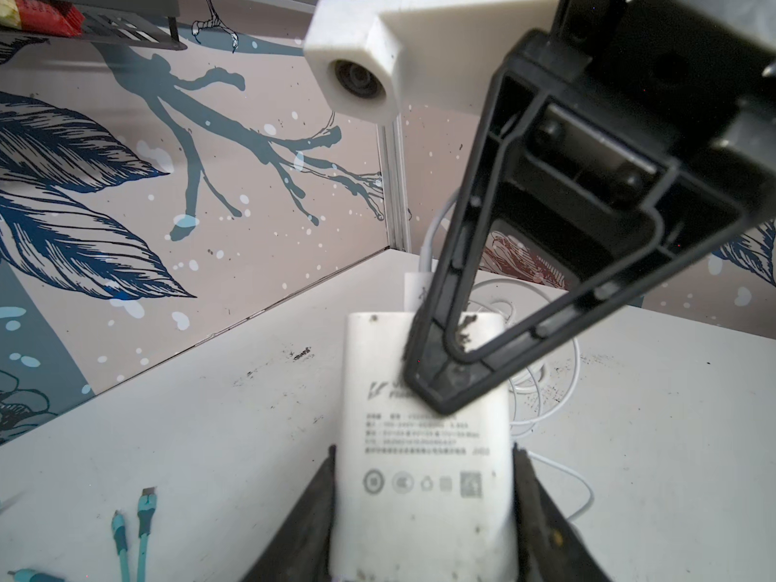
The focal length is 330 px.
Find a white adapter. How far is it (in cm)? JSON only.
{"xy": [425, 471], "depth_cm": 7.8}
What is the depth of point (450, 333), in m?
0.08
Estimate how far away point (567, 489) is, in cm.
25.7
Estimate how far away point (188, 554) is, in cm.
23.1
